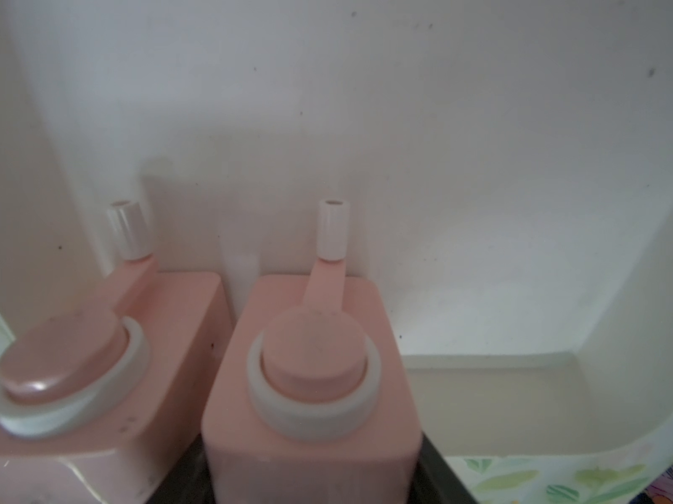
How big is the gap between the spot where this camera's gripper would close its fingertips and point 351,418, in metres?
0.04

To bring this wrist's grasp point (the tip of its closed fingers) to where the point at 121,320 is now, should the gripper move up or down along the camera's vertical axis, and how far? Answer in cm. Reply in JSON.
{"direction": "up", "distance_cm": 3.3}

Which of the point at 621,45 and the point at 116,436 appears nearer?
the point at 116,436

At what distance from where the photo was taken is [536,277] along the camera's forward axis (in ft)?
0.49

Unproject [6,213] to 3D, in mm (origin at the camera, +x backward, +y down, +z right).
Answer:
(-86, -12, -113)

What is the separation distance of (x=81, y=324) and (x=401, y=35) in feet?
0.43

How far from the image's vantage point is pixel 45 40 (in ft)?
0.28

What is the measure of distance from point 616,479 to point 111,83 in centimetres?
43.6

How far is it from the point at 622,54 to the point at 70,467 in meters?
0.20

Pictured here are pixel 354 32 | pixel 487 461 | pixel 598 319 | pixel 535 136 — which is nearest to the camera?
pixel 354 32

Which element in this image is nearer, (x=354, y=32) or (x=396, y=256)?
(x=354, y=32)

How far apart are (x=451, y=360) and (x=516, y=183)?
0.324 ft

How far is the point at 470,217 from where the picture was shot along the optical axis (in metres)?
0.13

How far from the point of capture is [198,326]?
0.10 meters

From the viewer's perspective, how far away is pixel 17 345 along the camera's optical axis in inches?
2.77

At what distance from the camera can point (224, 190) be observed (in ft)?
0.37

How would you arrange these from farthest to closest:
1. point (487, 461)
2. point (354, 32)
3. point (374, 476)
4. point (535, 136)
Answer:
point (487, 461) → point (535, 136) → point (354, 32) → point (374, 476)

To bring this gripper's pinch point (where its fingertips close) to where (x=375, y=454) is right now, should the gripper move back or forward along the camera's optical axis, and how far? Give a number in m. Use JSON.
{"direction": "back", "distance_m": 0.033}

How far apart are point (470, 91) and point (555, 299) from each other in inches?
4.37

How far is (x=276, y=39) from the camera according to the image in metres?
0.09

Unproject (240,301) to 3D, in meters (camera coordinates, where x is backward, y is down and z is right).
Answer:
(-0.136, 0.023, -0.049)

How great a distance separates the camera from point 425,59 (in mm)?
102

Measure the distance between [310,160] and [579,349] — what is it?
184mm

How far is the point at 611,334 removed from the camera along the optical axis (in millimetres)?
161

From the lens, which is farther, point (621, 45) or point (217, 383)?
point (621, 45)

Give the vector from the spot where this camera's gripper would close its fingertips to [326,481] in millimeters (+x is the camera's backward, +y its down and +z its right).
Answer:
(32, -7, 7)

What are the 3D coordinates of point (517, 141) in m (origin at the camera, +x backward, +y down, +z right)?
(-0.118, -0.039, 0.069)
